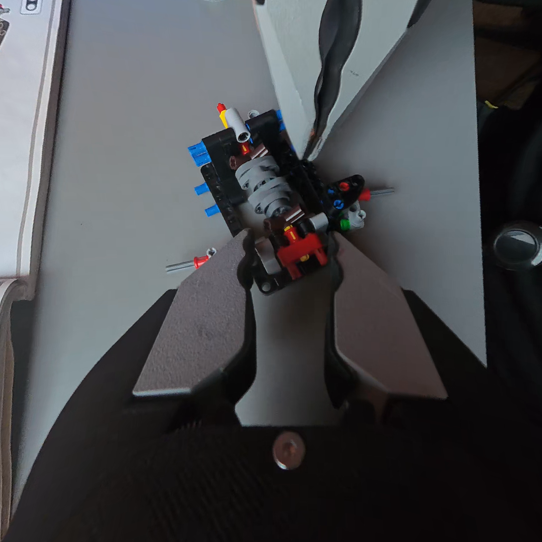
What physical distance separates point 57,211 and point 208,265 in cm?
13.1

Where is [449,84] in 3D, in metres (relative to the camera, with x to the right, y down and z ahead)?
(0.127, -0.132, 0.177)

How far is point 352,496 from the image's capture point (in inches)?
1.77

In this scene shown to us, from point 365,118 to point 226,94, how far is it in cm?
9.7

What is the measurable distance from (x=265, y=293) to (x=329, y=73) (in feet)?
0.350

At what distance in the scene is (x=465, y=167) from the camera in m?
0.165

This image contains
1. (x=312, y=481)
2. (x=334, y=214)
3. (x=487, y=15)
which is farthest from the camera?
(x=487, y=15)

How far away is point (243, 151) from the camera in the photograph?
14.8 centimetres

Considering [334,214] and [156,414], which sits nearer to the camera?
[156,414]

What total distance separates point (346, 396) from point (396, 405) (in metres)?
0.015

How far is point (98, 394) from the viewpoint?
2.66 inches

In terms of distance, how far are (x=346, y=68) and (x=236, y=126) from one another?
5.8cm

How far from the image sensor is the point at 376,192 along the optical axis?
16.1 centimetres

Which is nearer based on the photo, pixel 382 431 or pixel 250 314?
pixel 382 431

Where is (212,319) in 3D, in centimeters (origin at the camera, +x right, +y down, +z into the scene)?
(-1.7, 1.4, 8.4)

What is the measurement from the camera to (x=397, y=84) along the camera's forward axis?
179mm

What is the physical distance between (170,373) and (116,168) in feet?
0.521

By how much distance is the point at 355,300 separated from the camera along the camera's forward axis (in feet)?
0.286

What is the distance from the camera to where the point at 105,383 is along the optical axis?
7.0 cm

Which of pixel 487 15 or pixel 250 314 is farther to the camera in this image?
pixel 487 15

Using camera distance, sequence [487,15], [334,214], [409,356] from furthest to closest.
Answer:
1. [487,15]
2. [334,214]
3. [409,356]

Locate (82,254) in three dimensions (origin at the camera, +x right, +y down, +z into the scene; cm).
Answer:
(-10.9, -1.1, 17.0)

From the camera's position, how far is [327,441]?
0.052 meters
